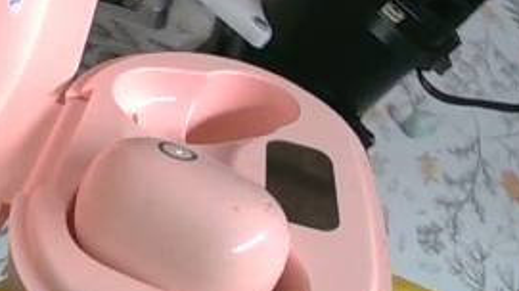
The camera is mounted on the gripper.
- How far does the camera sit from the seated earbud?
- around 6.7 cm
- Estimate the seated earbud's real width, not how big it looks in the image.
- around 1.3 cm
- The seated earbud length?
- around 2.0 cm
